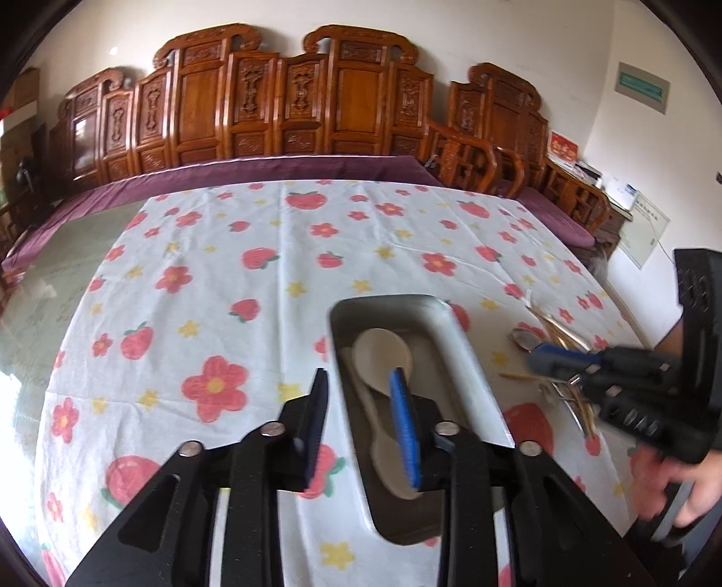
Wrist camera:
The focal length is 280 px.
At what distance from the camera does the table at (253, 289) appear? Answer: About 0.320 metres from the camera.
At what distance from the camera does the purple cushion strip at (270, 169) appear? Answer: About 0.871 metres from the camera.
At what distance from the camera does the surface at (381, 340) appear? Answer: About 0.257 metres from the camera.
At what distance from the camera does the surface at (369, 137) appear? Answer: About 1.063 metres from the camera.
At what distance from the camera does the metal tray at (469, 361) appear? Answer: About 0.229 metres from the camera.
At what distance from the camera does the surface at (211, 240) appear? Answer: About 0.378 metres from the camera.
